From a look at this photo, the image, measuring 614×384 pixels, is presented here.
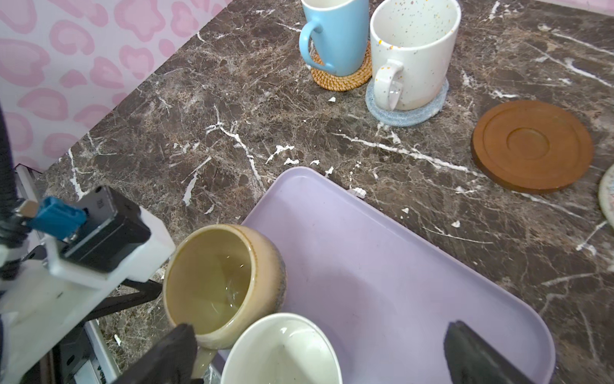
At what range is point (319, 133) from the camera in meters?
0.363

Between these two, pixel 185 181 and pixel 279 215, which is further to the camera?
pixel 185 181

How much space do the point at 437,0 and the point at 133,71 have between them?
59.3cm

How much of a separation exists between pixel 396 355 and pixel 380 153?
207mm

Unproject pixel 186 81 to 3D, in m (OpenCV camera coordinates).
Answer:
(-0.223, -0.193, 0.489)

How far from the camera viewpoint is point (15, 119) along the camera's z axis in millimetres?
481

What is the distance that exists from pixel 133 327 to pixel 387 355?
29.4 centimetres

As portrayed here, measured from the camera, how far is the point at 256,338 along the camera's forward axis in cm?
20.1

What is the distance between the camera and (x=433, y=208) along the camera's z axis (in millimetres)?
280

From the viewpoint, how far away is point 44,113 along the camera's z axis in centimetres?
50.3

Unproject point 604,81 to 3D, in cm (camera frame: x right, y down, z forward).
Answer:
(34.9, -12.1, 28.5)

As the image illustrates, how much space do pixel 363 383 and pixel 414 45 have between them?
362 mm

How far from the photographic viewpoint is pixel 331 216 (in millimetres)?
304

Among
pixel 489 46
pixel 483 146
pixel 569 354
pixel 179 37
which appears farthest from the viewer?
pixel 179 37

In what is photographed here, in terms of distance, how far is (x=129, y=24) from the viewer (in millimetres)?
523

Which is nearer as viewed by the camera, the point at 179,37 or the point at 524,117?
the point at 524,117

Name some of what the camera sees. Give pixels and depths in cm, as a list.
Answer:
- brown disc (533, 145): 27.0 cm
- light blue mug (341, 28): 30.9 cm
- orange coaster (345, 80): 38.2 cm
- tray (390, 278): 26.1 cm
- speckled white mug (413, 52): 25.0 cm
- tabletop (231, 111): 42.6 cm

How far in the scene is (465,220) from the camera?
0.267 m
